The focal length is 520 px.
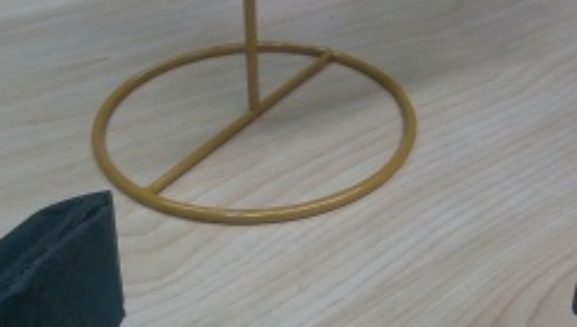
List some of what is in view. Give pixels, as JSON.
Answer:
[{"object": "thin gold-coloured wire stand", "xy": [256, 135]}]

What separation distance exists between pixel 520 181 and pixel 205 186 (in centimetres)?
13.7

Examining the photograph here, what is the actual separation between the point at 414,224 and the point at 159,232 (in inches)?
3.96

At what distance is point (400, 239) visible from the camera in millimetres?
199

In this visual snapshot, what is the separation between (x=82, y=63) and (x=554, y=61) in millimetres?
287

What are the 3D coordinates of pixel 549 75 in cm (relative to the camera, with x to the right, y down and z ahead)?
(15.1, -5.0, 30.2)

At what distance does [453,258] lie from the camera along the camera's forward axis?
0.623 ft

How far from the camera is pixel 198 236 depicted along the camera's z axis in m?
0.20

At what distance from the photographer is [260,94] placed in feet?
0.94

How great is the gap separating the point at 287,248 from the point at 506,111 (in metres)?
0.15

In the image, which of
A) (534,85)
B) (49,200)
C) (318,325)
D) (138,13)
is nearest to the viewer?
(318,325)

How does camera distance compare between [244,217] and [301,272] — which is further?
[244,217]

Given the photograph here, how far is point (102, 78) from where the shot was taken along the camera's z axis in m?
0.31

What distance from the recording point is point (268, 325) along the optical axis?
168mm

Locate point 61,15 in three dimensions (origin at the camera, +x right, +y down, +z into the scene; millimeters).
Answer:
(-164, -106, 388)

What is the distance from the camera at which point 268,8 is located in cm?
39.3

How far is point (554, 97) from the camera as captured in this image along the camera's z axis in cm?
28.2

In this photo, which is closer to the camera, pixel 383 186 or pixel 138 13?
pixel 383 186
